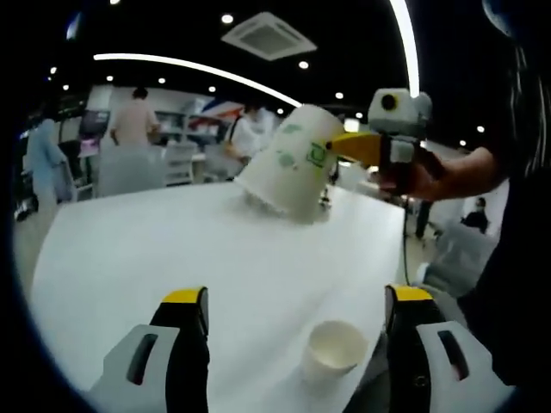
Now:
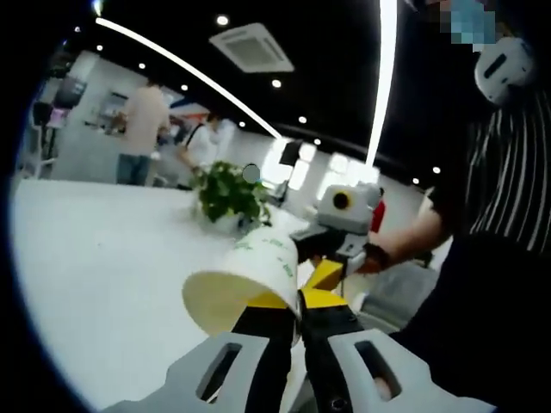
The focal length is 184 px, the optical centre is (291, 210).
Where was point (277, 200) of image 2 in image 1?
[331, 177]
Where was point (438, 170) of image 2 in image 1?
[482, 129]
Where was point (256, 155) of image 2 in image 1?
hidden
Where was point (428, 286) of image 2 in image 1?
[487, 254]
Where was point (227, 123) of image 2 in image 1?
[265, 112]
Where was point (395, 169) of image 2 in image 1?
[440, 133]
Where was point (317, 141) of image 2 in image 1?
[358, 115]
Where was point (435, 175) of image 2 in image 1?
[480, 134]
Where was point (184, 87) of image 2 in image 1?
[212, 88]
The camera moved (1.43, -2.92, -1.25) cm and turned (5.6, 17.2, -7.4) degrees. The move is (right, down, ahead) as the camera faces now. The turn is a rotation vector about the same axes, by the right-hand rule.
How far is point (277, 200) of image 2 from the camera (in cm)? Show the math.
In image 1: (331, 177)
Lens distortion: small
With the camera's turn undone = (331, 177) rotated by (-5.6, -17.2, 7.4) degrees = (278, 198)
Shift in y = 198 - 200 = -2 px, too small to triangulate
Estimated depth ≈ 232.6 cm
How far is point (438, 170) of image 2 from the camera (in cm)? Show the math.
In image 1: (482, 129)
Lens distortion: too large to triangulate
Estimated depth ≈ 353.4 cm
